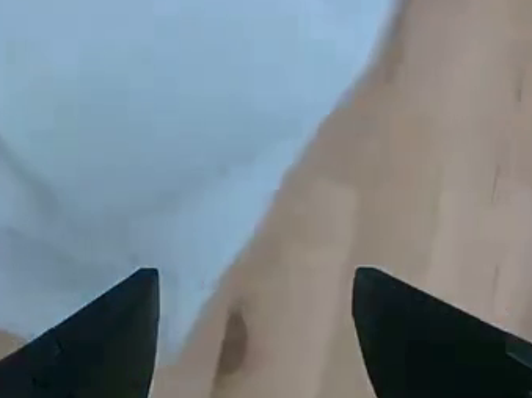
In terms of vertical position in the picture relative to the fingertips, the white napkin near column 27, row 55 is further up.
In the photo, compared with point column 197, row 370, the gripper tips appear higher.
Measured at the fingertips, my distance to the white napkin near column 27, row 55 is 93mm.
